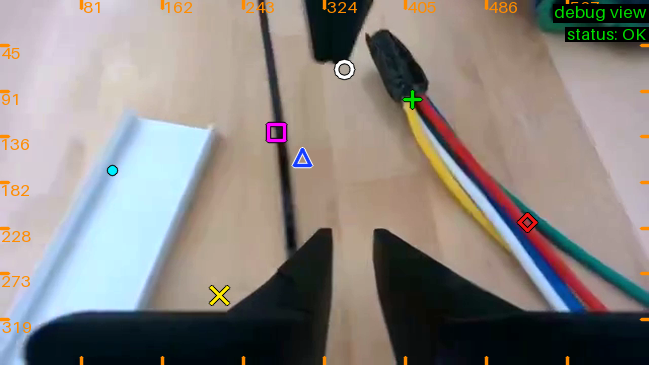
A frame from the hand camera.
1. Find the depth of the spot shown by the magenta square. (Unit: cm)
It's about 16.7 cm away.
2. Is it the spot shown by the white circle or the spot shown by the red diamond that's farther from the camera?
The spot shown by the white circle is the more distant one.
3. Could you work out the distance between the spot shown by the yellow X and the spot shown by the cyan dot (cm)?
Roughly 8.6 cm in a straight line.
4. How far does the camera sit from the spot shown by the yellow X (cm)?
Somewhere near 13.7 cm.
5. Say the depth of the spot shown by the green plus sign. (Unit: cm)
Looks like 15.6 cm.
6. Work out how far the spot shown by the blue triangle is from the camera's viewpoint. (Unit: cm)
It's 16.1 cm away.
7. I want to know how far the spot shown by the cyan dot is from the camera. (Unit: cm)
The camera is 16.3 cm from the spot shown by the cyan dot.
